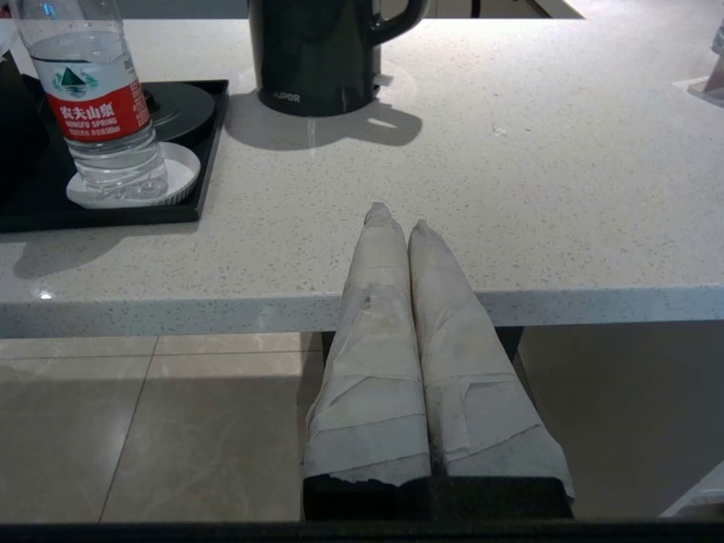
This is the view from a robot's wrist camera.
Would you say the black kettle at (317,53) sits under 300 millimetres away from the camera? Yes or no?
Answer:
No
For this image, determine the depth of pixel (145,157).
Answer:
Close to 37.1 centimetres.
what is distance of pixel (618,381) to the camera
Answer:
Looks like 80.3 centimetres.
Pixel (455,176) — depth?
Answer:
Roughly 43.2 centimetres.
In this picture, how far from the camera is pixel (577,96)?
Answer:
Its depth is about 55.1 centimetres.
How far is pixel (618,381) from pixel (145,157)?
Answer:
Around 78.2 centimetres.
